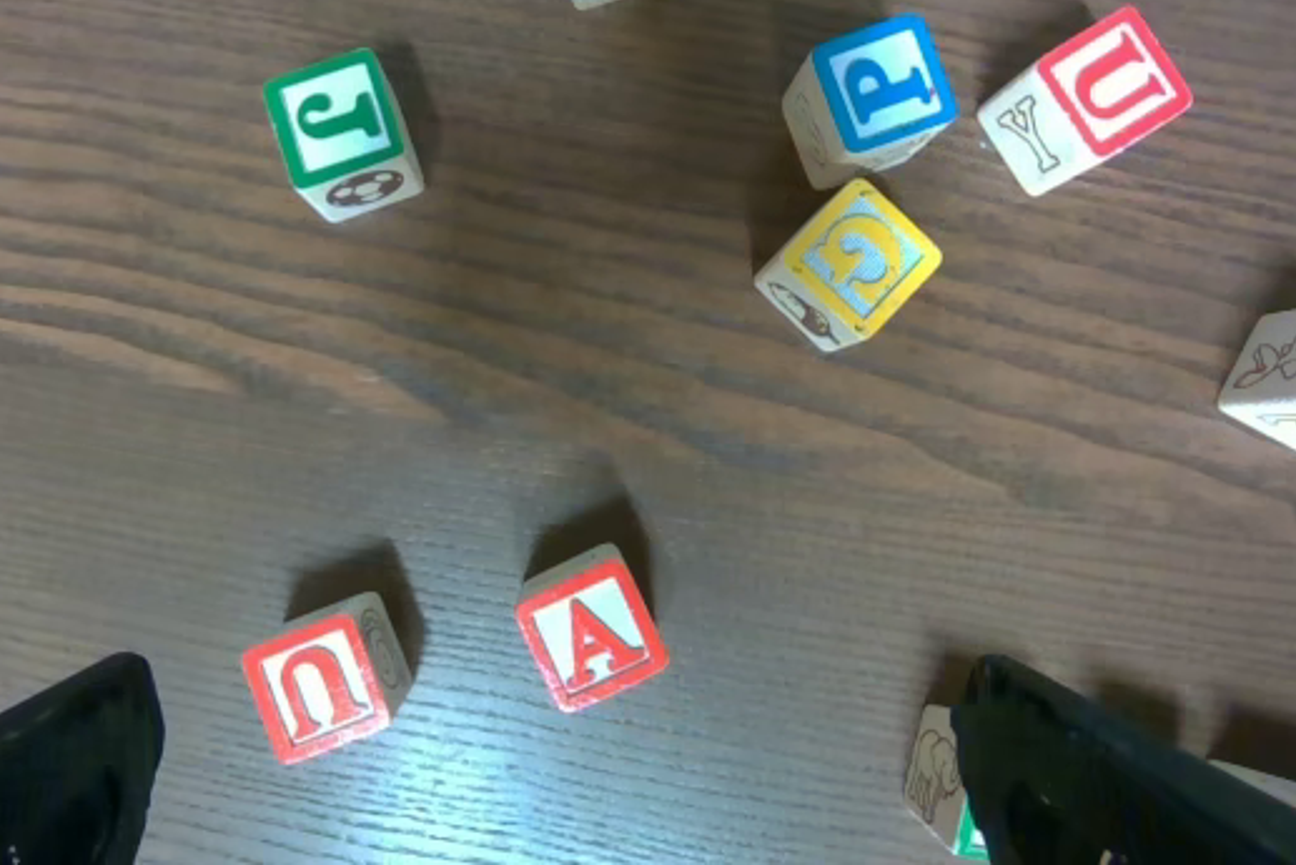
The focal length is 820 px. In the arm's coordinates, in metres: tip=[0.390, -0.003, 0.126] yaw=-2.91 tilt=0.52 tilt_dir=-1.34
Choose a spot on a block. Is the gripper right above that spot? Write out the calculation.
Block: at (1104, 89)
Where the gripper would land: (545, 578)
Gap right in the image ≈ 0.139 m
Gap up in the image ≈ 0.123 m
Image right, in the arm's axes = (cos(yaw), sin(yaw)) = (cos(-2.91), sin(-2.91)) = (-0.973, -0.230)
Image up, in the arm's axes = (-sin(yaw), cos(yaw)) = (0.230, -0.973)
Move = gap right × image right + gap up × image up = 0.139 × (-0.973, -0.230) + 0.123 × (0.230, -0.973) = (-0.107, -0.152) m
New position = tip + move = (0.390, -0.003) + (-0.107, -0.152) = (0.283, -0.155) m
Length of the move = √((-0.107)² + (-0.152)²) = 0.186 m
Lined up (within 0.02 m)? 0.186 ≥ 0.02, so no
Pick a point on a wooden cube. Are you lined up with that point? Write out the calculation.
Wooden cube: at (848, 272)
Where the gripper would land: (545, 578)
Gap right in the image ≈ 0.075 m
Gap up in the image ≈ 0.077 m
Image right, in the arm's axes = (cos(yaw), sin(yaw)) = (cos(-2.91), sin(-2.91)) = (-0.973, -0.230)
Image up, in the arm's axes = (-sin(yaw), cos(yaw)) = (0.230, -0.973)
Move = gap right × image right + gap up × image up = 0.075 × (-0.973, -0.230) + 0.077 × (0.230, -0.973) = (-0.055, -0.092) m
New position = tip + move = (0.390, -0.003) + (-0.055, -0.092) = (0.335, -0.095) m
Length of the move = √((-0.055)² + (-0.092)²) = 0.107 m
Lined up (within 0.02 m)? 0.107 ≥ 0.02, so no
